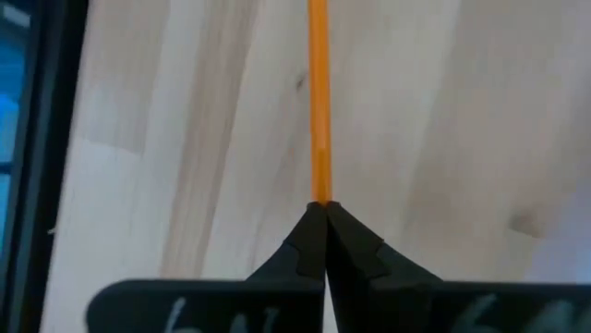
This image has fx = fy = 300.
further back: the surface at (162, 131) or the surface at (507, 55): the surface at (162, 131)
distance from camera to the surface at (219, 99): 151mm
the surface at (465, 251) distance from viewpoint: 141mm
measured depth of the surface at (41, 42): 158mm
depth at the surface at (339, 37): 140mm
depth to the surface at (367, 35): 139mm
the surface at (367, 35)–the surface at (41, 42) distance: 170mm
